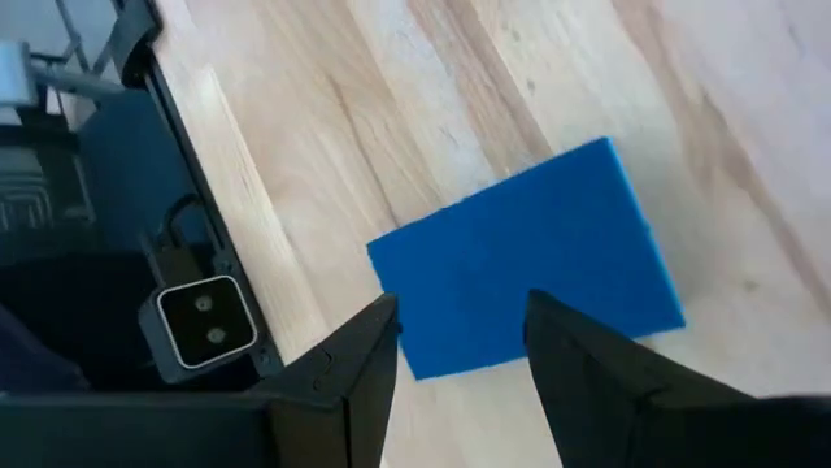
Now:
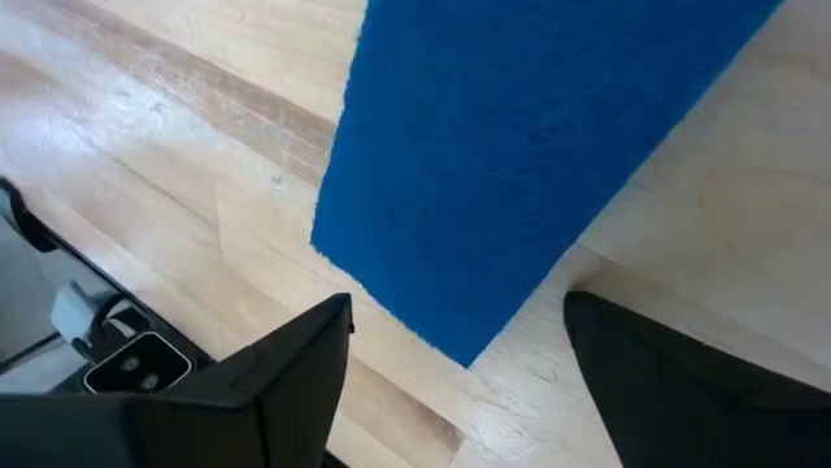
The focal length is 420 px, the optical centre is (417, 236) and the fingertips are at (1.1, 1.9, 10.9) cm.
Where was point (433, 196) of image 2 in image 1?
out of view
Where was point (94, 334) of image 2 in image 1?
[165, 235]
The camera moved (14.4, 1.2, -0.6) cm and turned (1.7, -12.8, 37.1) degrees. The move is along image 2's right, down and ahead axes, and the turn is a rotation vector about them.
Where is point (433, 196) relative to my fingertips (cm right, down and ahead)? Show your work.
In image 1: out of view, so can't triangulate
Estimated depth ≈ 10.4 cm
Right of the camera = (x - centre x) × depth / focal length = (433 - 417) × 10.4 / 420 = 0.4 cm
Down from the camera = (y - centre y) × depth / focal length = (196 - 236) × 10.4 / 420 = -1.0 cm
From the fingertips = (right, down, depth) - fingertips = (0.4, -1.0, 10.4) - (1.1, 1.9, 10.9) = (-0.7, -2.9, -0.5) cm
Would closing now pinch that exact spot? no
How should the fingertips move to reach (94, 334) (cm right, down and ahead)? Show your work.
In image 1: (165, 235)
Lens distortion: small
Without the rotation = (165, 235) rotated by (-1.7, 12.8, -37.1) degrees = (321, 358)
Parallax in x = 321 - 94 = 227 px
Pixels from centre = 321 - 417 = -96 px
Depth = (focal length × move right - pixels from centre × move ahead) / parallax = (420 × 14.4 - (-96) × (-0.6)) / 227 = (6048 - 57.6) / 227 = 5990.4 / 227 = 26.4 cm
Right of the camera ≈ -20.6 cm
Down from the camera ≈ 6.3 cm
From the fingertips = (right, down, depth) - fingertips = (-20.6, 6.3, 26.4) - (1.1, 1.9, 10.9) = (-21.7, 4.4, 15.5) cm
Would closing now pinch that exact spot? no
